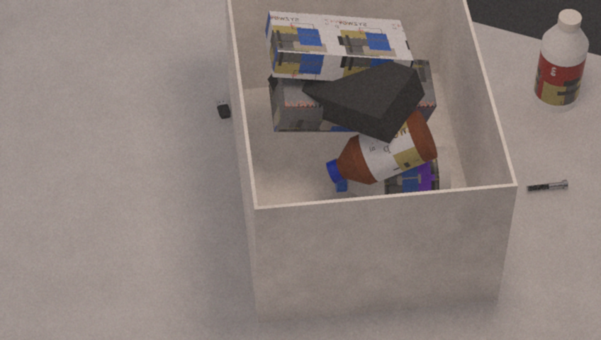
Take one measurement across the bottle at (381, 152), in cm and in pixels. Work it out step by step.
Physical span ≈ 13.8 cm
Edges: (328, 174), (430, 132)
Span in the image = sqrt((430 - 328)^2 + (174 - 132)^2) = 110 px
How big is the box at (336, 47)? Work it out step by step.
Physical span ≈ 18.2 cm
Edges: (266, 43), (411, 53)
Span in the image = sqrt((411 - 266)^2 + (53 - 43)^2) = 145 px
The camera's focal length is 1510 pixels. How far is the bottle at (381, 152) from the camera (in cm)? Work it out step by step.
Distance = focal length * physical span / span in the image = 1510 * 13.8 / 110 = 189.4 cm
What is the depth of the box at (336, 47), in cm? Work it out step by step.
Distance = focal length * physical span / span in the image = 1510 * 18.2 / 145 = 189.5 cm
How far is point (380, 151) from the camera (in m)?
1.867
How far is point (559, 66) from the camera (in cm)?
202.2
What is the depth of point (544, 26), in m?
3.315
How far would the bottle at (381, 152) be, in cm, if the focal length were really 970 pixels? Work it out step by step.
Distance = focal length * physical span / span in the image = 970 * 13.8 / 110 = 121.7 cm
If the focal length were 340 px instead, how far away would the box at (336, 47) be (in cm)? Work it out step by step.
Distance = focal length * physical span / span in the image = 340 * 18.2 / 145 = 42.7 cm
